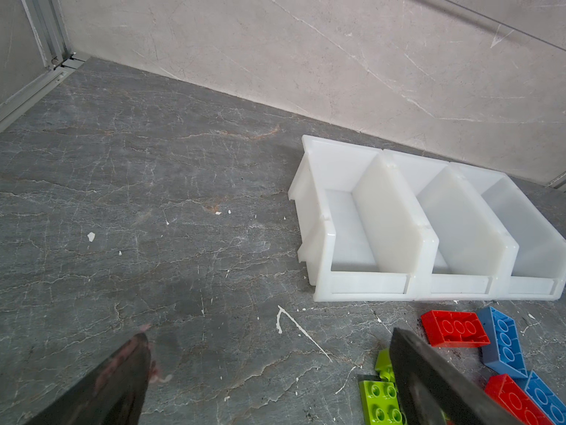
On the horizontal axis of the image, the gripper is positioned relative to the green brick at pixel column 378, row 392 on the left.
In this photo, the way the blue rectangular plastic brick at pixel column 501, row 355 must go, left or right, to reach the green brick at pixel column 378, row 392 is left.
